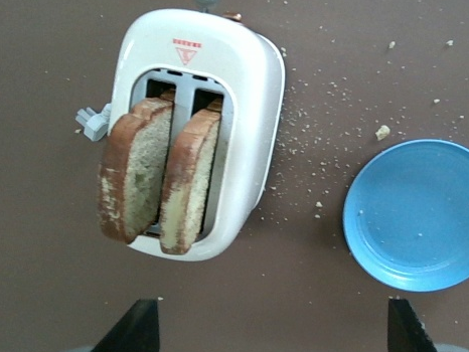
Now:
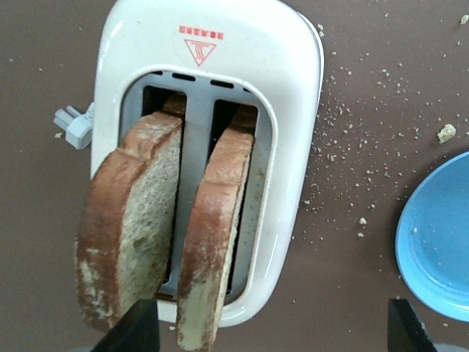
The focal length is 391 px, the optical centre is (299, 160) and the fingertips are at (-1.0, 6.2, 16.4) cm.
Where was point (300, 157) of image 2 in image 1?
[255, 129]
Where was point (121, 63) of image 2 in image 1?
[133, 63]
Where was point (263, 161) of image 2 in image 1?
[227, 132]
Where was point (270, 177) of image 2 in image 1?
[231, 142]
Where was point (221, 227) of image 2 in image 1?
[191, 156]
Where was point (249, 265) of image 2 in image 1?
[216, 209]
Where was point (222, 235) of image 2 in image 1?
[191, 161]
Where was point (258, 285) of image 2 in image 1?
[222, 225]
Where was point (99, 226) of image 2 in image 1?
[115, 154]
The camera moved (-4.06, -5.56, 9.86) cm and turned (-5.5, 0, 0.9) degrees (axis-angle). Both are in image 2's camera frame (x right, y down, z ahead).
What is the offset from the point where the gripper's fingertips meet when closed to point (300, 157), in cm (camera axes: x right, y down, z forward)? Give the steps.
Match in image 1: (255, 129)
Lens distortion: small
Without the rotation = (255, 129) rotated by (5.5, 0, -0.9) degrees = (254, 92)
Disparity in y = 92 - 157 = -65 px
Pixels from centre = 92 - 160 = -68 px
Depth = (focal length * move down - pixels from centre * move ahead) / disparity = (391 * (-5.56) - (-68) * 9.86) / (-65) = (-2173.96 - (-670.48)) / (-65) = -1503.48 / (-65) = 23.1 cm
Right of the camera = (x - centre x) * depth / focal length = (300 - 299) * 23.1 / 391 = 0.1 cm
Down from the camera = (y - centre y) * depth / focal length = (157 - 160) * 23.1 / 391 = -0.2 cm
From the fingertips = (right, down, depth) - fingertips = (0.1, -0.2, 23.1) - (-1.0, 6.2, 16.4) = (1.1, -6.4, 6.7) cm
Would the fingertips close on that exact spot? no
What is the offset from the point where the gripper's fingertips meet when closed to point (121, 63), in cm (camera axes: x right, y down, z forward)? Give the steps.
Match in image 1: (133, 63)
Lens distortion: small
Without the rotation = (133, 63) rotated by (5.5, 0, -0.9) degrees = (126, 25)
Disparity in y = 25 - 63 = -38 px
Pixels from centre = 25 - 160 = -135 px
Depth = (focal length * move down - pixels from centre * move ahead) / disparity = (391 * (-5.56) - (-135) * 9.86) / (-38) = (-2173.96 - (-1331.1)) / (-38) = -842.86 / (-38) = 22.2 cm
Right of the camera = (x - centre x) * depth / focal length = (121 - 299) * 22.2 / 391 = -10.1 cm
Down from the camera = (y - centre y) * depth / focal length = (63 - 160) * 22.2 / 391 = -5.5 cm
From the fingertips = (right, down, depth) - fingertips = (-10.1, -5.5, 22.2) - (-1.0, 6.2, 16.4) = (-9.1, -11.7, 5.8) cm
Would the fingertips close on that exact spot? no
